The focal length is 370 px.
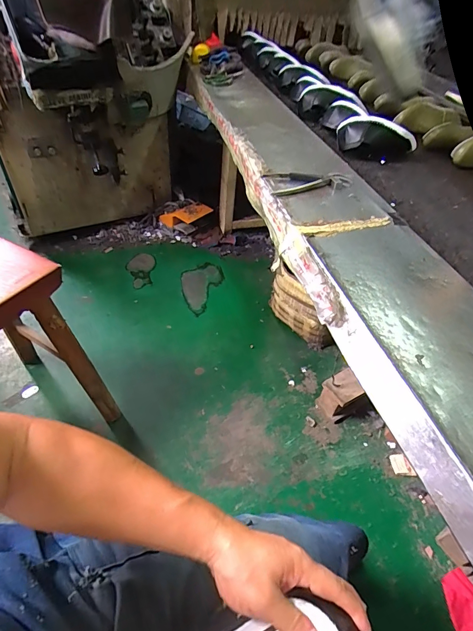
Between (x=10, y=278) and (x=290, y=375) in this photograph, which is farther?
(x=290, y=375)

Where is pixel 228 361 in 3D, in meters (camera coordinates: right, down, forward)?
(-0.029, 0.164, 1.311)

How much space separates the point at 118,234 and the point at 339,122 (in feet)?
3.757

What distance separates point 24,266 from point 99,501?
2.144 feet

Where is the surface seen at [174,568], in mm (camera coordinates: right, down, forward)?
(-68, 279, 405)

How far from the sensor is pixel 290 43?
79.79 inches

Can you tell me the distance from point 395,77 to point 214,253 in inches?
40.91

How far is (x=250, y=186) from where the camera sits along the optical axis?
87.2 cm

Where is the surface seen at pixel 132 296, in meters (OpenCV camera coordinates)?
(-0.432, -0.079, 1.519)

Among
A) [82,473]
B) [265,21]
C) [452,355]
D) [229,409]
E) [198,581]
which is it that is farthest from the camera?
[265,21]

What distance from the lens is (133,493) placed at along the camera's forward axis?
1.108 ft

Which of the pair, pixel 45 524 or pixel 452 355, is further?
pixel 452 355

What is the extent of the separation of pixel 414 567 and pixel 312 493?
29.0 centimetres

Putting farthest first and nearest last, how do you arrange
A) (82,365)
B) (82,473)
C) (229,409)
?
(229,409) > (82,365) > (82,473)

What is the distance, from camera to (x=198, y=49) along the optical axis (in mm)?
1579

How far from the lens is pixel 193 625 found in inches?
15.50

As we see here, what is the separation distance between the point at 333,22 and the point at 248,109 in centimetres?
135.7

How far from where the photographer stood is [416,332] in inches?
20.17

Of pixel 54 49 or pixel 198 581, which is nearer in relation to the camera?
pixel 198 581

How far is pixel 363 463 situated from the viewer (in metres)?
1.099

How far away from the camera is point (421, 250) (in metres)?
0.659

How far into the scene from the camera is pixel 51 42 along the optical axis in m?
1.208

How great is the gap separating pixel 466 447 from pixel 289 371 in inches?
36.22
